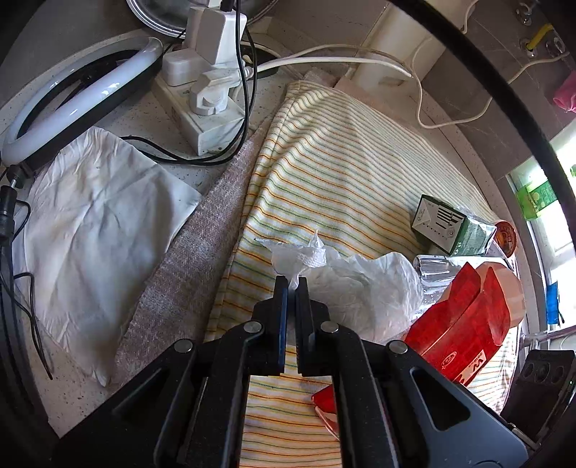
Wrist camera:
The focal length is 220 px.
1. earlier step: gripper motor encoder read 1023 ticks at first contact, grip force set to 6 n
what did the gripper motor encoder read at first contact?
1023 ticks
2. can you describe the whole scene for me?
a black gripper reaches over a striped cloth with a crumpled clear-white plastic bag, a red wrapper and a few other small packages on it. to the left there's a flat white bag on a speckled surface, with a white power strip and tangled black and white cables above it. the view is curved like a wide-angle lens.
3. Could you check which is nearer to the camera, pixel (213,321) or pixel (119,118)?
From the camera's viewpoint, the closer of pixel (213,321) and pixel (119,118) is pixel (213,321).
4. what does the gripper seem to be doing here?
picking up or placing a crumpled plastic bag
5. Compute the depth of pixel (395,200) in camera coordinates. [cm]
Pixel (395,200) has a depth from the camera of 22.2 centimeters.
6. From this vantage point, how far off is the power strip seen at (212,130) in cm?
The distance from the camera to the power strip seen at (212,130) is 16.6 centimeters.
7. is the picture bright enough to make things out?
yes, it's well lit and most things are easy to make out.
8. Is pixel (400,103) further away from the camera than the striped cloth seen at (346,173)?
yes
